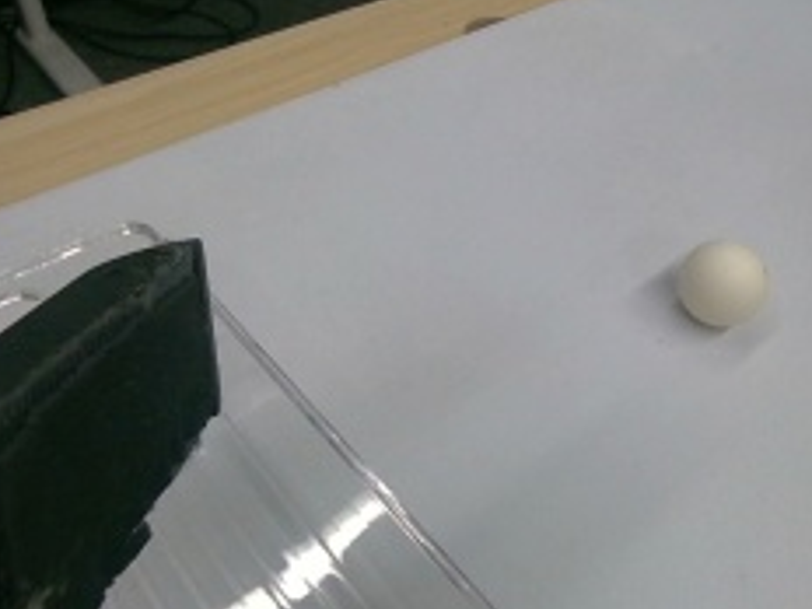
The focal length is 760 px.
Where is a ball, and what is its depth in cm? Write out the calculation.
Position in the image: (722, 281)
Endpoints: (697, 249), (747, 316)
Apparent size = √((747 - 697)² + (316 - 249)²) = 84 px
Physical size ≈ 3.7 cm
Distance from the camera = focal length × physical size / apparent size = 760 × 3.7 / 84 = 33.5 cm
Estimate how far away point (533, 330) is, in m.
0.348
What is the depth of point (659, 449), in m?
0.313
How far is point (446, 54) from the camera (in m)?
0.502
